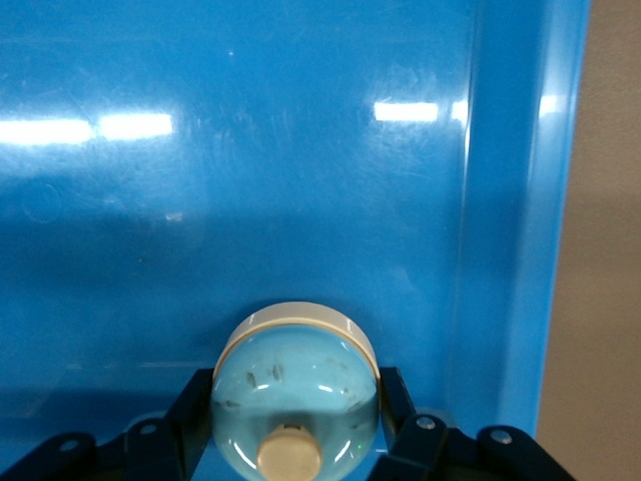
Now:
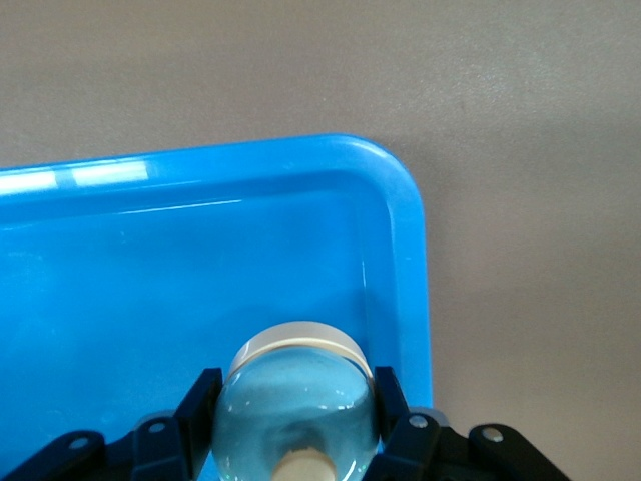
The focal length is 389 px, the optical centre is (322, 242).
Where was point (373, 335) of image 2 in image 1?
[478, 127]
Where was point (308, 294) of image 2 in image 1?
[403, 61]
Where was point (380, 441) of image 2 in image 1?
on the gripper
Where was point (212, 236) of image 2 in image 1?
out of view
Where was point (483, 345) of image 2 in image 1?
[608, 174]
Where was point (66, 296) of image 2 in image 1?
[89, 22]
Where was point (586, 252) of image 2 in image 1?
out of view
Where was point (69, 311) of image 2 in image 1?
[90, 44]
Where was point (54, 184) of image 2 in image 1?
out of view
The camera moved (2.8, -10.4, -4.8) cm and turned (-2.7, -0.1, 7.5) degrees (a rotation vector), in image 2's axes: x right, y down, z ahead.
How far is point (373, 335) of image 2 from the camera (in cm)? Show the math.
Match in image 1: (478, 127)
Lens distortion: small
Without the rotation = (478, 127) rotated by (2.7, 0.1, -7.5) degrees = (464, 87)
Parallax in y = 87 - 335 = -248 px
Pixels from centre = 87 - 242 = -155 px
Depth = (focal length · move down - pixels from centre · move ahead) / parallax = (389 · (-10.4) - (-155) · (-4.8)) / (-248) = (-4045.6 - 744) / (-248) = -4789.6 / (-248) = 19.3 cm
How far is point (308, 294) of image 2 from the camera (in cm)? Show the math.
Match in image 1: (403, 61)
Lens distortion: small
Without the rotation = (403, 61) rotated by (2.7, 0.1, -7.5) degrees = (380, 29)
Parallax in y = 29 - 294 = -265 px
Pixels from centre = 29 - 242 = -213 px
Depth = (focal length · move down - pixels from centre · move ahead) / parallax = (389 · (-10.4) - (-213) · (-4.8)) / (-265) = (-4045.6 - 1022.4) / (-265) = -5068 / (-265) = 19.1 cm
